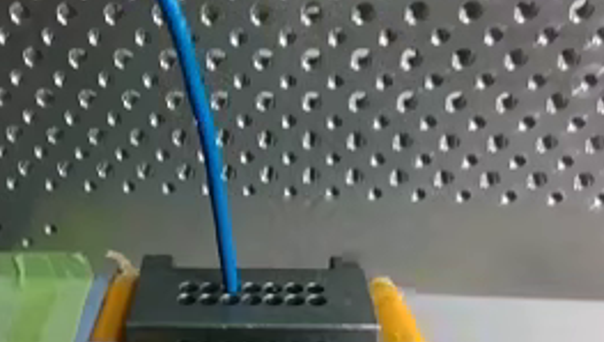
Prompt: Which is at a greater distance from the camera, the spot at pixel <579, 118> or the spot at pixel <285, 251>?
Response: spot at pixel <285, 251>

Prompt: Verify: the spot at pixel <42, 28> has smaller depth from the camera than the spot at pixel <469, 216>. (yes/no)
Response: Yes.

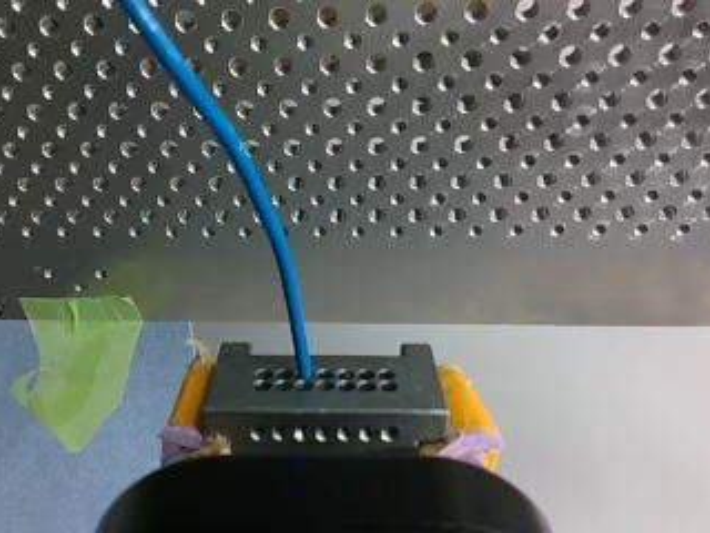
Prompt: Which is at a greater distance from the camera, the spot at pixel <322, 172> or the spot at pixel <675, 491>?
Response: spot at pixel <675, 491>

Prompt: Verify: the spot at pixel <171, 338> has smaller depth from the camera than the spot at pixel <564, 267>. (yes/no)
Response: No.

